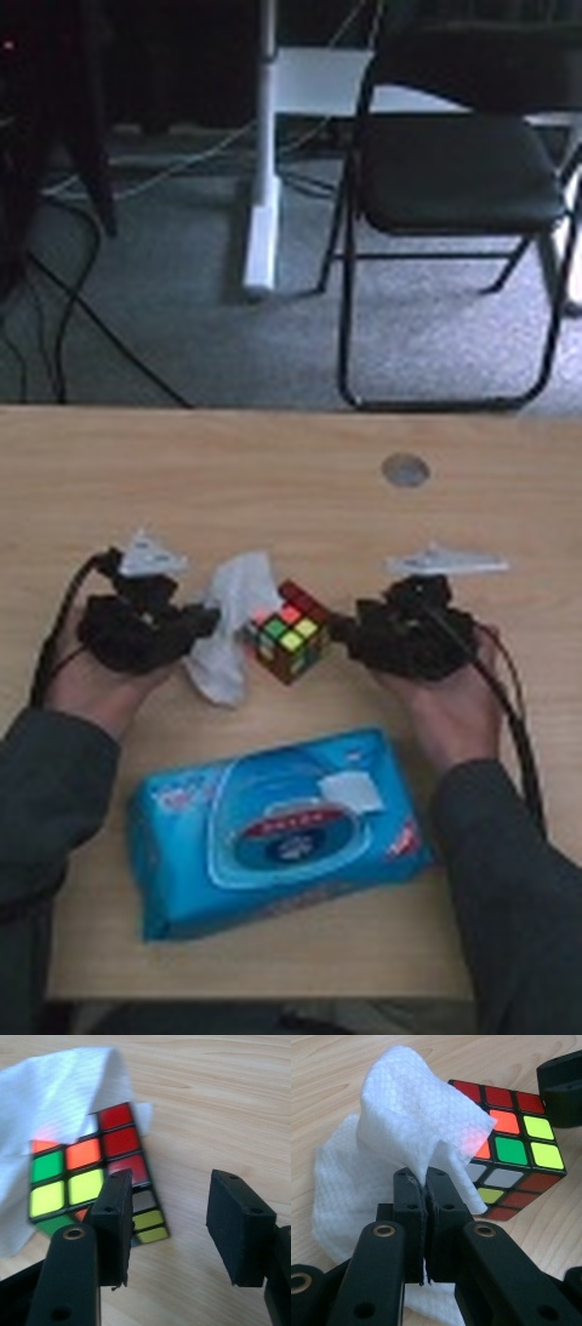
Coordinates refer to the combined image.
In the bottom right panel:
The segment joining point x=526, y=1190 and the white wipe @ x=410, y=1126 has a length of 8.0 cm.
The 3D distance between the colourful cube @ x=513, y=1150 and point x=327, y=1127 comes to 12.4 cm.
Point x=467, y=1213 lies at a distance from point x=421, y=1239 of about 1.5 cm.
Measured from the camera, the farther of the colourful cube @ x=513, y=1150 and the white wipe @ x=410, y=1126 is the colourful cube.
